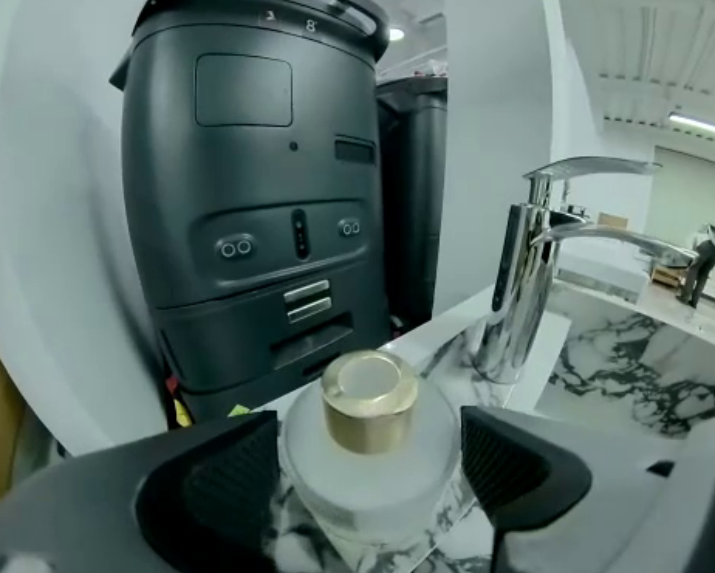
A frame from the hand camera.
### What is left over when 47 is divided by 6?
A remainder of 5

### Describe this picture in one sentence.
A gripper's two dark fingers are on either side of a frosted white container with a metallic collar, beside a shiny tap and in front of a large dark grey machine.

### Please tell me whether the surface at <242, 219> or the surface at <539, 333> is farther from the camera.
surface at <242, 219>

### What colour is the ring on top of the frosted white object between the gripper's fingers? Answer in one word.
Gold

### How far is the surface at <242, 219> to the chrome tap located at <517, 279> in cm? Digits only.
38.6

### closer to camera: the surface at <205, 276> or the chrome tap located at <517, 279>?
chrome tap located at <517, 279>

### How far does the surface at <458, 279> lie from the point of view of this shot in cm? Digits only.
56.8

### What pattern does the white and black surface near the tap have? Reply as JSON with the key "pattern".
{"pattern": "marble veining"}

